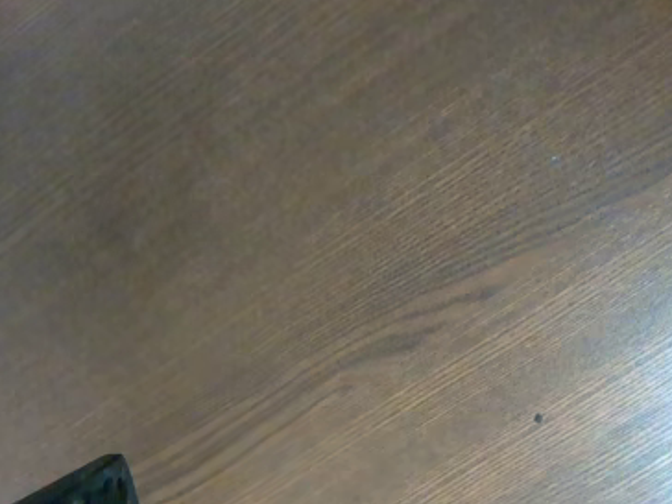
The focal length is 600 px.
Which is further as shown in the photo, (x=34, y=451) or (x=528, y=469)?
(x=34, y=451)

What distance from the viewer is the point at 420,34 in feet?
1.07

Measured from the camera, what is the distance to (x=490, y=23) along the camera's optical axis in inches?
12.51

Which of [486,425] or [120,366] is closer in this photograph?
[486,425]

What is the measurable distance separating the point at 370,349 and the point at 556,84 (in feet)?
0.58

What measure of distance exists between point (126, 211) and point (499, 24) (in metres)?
0.23

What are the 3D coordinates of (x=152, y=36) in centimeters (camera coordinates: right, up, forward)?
(-10.1, 12.1, 35.8)

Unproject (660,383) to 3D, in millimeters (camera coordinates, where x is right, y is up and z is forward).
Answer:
(174, -70, 298)

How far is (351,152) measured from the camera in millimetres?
334

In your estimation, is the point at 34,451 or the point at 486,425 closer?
the point at 486,425

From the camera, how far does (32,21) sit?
1.226 ft

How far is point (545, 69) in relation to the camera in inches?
12.26

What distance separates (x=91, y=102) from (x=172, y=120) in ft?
0.16

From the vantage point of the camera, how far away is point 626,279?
0.30 metres

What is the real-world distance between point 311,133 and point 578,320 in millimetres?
179

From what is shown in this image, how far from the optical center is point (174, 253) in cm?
35.5

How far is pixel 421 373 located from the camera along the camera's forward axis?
0.33 m

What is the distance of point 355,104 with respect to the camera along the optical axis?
333mm

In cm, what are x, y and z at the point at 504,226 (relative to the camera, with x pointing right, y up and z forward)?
(9.2, 1.4, 31.6)

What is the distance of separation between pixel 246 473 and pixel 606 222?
0.24 metres

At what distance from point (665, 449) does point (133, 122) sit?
0.35 metres
